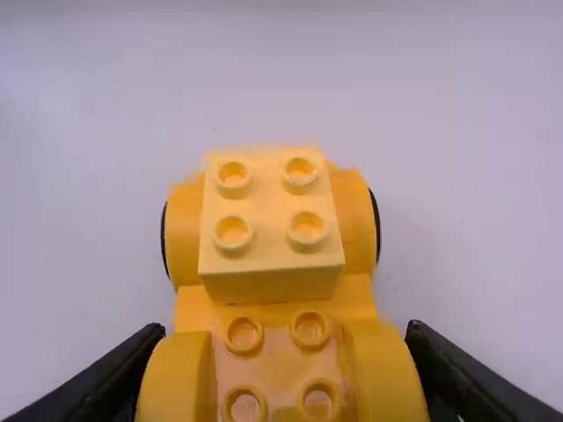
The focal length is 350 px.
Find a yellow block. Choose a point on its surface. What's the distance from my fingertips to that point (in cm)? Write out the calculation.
Where the fingertips would meet: at (285, 341), depth ~ 9.5 cm
Yellow block: at (270, 242), depth ~ 7.6 cm
Ahead = object depth - fingertip depth = 7.6 - 9.5 = -1.9 cm
Right of the fingertips ~ -0.3 cm
Down from the fingertips ~ -2.9 cm
Distance = sqrt(ahead**2 + right**2 + down**2) = sqrt((-1.9)**2 + (-0.3)**2 + (-2.9)**2) = 3.5 cm
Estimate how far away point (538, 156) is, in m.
0.142
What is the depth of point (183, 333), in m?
0.081
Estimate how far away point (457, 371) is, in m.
0.066
